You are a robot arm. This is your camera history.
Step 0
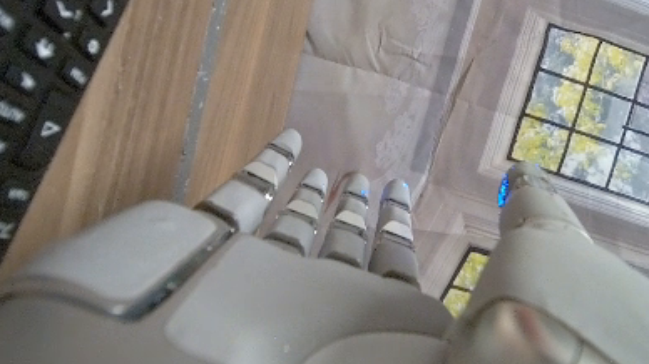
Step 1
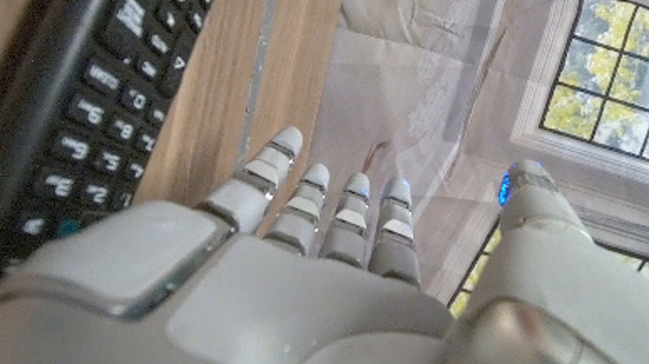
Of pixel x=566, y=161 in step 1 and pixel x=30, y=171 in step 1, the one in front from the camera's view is pixel x=30, y=171 in step 1.
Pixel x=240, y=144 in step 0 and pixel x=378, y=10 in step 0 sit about 26.1 cm from each other.
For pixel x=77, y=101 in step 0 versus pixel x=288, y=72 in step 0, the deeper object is pixel x=288, y=72 in step 0.
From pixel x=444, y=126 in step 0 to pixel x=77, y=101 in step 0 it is 41.3 cm.
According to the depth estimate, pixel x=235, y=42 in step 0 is 25.8 cm from the camera.
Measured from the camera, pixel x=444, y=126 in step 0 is 45.8 cm away.
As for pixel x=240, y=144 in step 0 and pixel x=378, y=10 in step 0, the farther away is pixel x=378, y=10 in step 0.
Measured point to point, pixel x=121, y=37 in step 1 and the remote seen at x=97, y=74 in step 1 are 1.0 cm apart.
